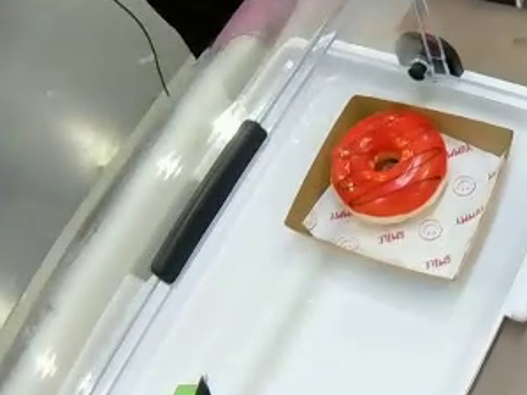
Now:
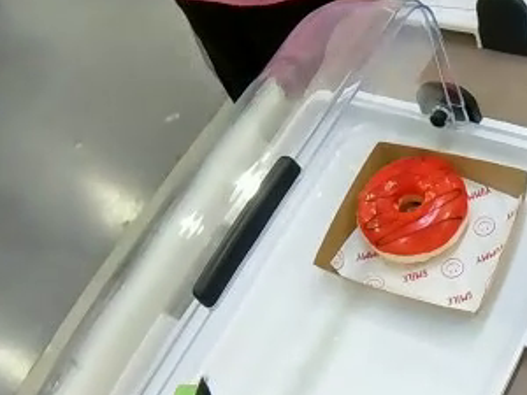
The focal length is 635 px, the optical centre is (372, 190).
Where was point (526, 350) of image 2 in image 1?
[506, 319]
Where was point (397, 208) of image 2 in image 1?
[373, 166]
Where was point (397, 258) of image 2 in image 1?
[373, 219]
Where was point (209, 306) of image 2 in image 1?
[170, 278]
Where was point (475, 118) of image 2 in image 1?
[456, 71]
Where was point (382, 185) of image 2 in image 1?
[357, 141]
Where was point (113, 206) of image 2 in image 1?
[89, 147]
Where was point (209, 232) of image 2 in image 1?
[170, 202]
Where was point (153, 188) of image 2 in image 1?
[127, 132]
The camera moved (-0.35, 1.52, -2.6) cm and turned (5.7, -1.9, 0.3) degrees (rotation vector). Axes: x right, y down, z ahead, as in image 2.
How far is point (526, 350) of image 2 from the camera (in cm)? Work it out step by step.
Match in image 1: (506, 319)
Lens distortion: too large to triangulate
Depth ≈ 45.3 cm
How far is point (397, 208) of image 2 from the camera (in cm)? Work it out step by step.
Match in image 1: (373, 166)
Lens distortion: small
Corrected for the turn = (373, 166) rotated by (-5.7, 1.9, -0.3) degrees = (394, 229)
Parallax in y = 229 - 208 = 21 px
Pixels from centre = 229 - 190 = 39 px
Depth = (focal length × move down - pixels from centre × move ahead) / parallax = (635 × 1.52 - 39 × (-2.6)) / 21 = (965.2 - (-101.4)) / 21 = 1066.6 / 21 = 50.8 cm
